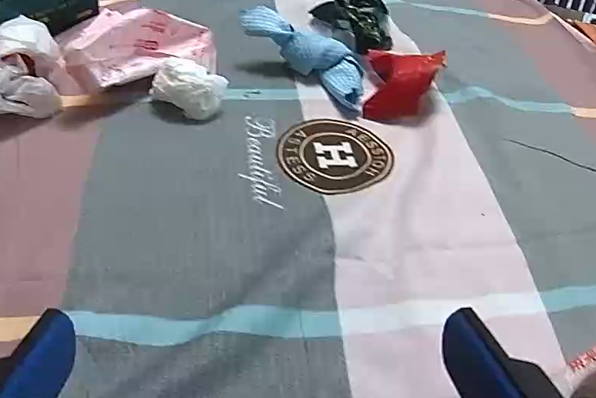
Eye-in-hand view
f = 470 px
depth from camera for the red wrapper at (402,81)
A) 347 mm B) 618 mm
A

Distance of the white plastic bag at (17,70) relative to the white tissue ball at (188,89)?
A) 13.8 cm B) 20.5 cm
A

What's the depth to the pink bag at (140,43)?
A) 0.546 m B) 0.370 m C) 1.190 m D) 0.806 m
B

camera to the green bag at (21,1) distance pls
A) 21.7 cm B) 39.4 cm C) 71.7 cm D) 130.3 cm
B

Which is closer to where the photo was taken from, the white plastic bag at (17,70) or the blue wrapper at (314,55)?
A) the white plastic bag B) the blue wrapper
A

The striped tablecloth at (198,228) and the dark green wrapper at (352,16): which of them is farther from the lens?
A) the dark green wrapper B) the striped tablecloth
A

